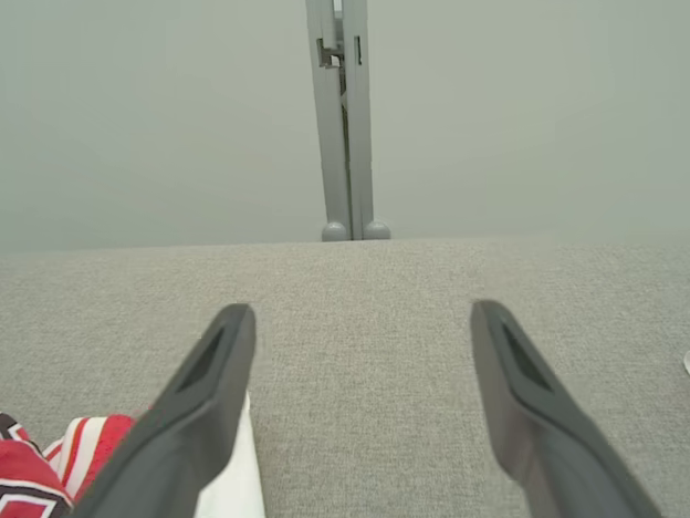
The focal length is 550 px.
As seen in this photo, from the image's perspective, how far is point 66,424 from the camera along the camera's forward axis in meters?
0.28

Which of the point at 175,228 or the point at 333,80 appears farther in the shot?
the point at 175,228

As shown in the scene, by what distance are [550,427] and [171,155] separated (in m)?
0.81

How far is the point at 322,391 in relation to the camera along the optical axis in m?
0.30

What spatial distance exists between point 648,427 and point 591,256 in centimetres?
19.2

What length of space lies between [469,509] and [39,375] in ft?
0.84

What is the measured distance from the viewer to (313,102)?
30.25 inches

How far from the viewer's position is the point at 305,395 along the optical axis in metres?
0.29

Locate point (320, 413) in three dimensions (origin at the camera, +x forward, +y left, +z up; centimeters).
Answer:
(28.3, 1.3, -8.1)

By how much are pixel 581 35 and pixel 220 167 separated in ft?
1.71

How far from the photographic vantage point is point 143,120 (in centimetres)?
79.4

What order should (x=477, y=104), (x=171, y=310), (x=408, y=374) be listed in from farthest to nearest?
(x=477, y=104) → (x=171, y=310) → (x=408, y=374)

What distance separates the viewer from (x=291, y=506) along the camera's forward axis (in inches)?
9.27

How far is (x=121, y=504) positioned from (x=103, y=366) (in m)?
0.29

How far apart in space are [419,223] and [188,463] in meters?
0.77

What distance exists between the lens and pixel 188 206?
2.791 ft

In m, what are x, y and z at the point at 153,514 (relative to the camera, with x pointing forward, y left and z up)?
(0.067, 0.024, -0.032)

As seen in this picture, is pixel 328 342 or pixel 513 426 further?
pixel 328 342

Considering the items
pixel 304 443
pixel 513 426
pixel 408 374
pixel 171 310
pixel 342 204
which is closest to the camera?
pixel 513 426

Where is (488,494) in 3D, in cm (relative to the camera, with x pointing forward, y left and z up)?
(23.5, -6.3, -10.3)

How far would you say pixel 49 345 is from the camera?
0.35 meters

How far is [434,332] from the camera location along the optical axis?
0.34m

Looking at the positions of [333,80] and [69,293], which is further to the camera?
[333,80]
